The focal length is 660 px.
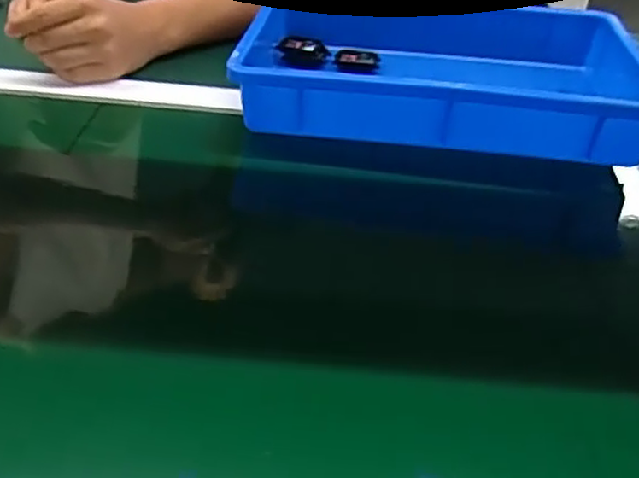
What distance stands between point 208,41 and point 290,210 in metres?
0.680

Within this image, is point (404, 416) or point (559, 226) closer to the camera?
point (559, 226)

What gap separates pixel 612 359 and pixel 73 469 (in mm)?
1091

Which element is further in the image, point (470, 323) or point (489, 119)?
point (470, 323)

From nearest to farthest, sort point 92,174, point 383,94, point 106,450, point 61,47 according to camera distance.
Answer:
point 383,94 < point 61,47 < point 92,174 < point 106,450

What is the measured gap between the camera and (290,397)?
1520 millimetres

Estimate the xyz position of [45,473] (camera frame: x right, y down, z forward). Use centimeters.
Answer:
(-53.8, 46.1, 130.1)

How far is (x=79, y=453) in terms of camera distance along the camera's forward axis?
134.0 cm

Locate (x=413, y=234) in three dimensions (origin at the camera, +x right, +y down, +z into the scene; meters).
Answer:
(0.209, -0.010, 1.476)

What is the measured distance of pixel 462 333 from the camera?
1.456 m

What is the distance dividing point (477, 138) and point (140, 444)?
1121mm

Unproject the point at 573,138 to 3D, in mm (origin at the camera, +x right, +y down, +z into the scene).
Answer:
(213, -84, 555)

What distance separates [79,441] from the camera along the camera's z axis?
134.2 cm

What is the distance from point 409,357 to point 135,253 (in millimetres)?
646

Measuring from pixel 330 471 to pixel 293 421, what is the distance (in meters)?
0.139

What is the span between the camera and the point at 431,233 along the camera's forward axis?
1480mm

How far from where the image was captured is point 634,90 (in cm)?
61.1

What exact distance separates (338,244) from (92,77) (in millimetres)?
889

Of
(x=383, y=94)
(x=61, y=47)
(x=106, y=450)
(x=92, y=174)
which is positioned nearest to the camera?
(x=383, y=94)

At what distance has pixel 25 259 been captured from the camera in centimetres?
117.5

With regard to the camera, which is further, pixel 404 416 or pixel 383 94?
pixel 404 416

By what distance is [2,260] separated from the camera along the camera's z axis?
3.765ft

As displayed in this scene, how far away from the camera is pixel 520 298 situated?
1.386 m
